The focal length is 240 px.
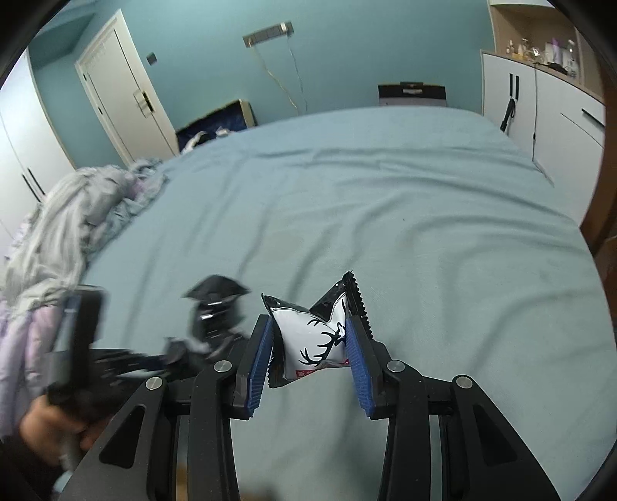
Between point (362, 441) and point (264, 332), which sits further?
point (362, 441)

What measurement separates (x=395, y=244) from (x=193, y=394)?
257mm

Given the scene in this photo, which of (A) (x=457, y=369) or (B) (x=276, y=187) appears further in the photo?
(B) (x=276, y=187)

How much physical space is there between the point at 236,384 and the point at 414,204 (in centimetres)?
30.9

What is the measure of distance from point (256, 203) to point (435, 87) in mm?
1354

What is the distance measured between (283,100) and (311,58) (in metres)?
0.364

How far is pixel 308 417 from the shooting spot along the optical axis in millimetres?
176

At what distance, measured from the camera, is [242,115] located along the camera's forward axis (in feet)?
4.372

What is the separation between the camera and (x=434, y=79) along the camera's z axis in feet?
3.239

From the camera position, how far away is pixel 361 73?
108.9 cm

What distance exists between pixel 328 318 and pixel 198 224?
1.176 ft

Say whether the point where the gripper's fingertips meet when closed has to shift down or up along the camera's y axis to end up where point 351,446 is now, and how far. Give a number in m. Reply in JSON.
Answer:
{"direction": "down", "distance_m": 0.116}

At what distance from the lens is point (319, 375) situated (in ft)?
0.652

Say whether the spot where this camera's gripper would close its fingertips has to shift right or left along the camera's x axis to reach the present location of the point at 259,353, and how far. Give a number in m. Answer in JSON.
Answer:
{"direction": "left", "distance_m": 0.019}

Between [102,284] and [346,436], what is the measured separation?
0.557 meters

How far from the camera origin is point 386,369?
0.074 metres

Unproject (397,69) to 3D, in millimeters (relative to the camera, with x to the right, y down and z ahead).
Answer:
(542, -1152, 1011)

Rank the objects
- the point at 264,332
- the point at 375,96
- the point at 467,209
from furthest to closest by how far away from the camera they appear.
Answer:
the point at 375,96
the point at 467,209
the point at 264,332

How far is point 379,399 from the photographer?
6.4 centimetres

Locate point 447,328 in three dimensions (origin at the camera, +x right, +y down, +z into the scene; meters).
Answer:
(0.132, 0.063, 0.191)

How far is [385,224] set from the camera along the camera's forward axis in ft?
0.948

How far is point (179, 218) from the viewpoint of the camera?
44.5 centimetres

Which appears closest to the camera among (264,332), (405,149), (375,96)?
(264,332)

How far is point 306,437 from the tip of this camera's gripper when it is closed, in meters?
0.119

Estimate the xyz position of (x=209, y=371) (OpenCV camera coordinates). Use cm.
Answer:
(-3.4, 3.9, 7.3)

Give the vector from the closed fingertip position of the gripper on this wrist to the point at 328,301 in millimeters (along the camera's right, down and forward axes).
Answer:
(12, -12, 13)

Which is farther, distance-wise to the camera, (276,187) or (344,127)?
(344,127)
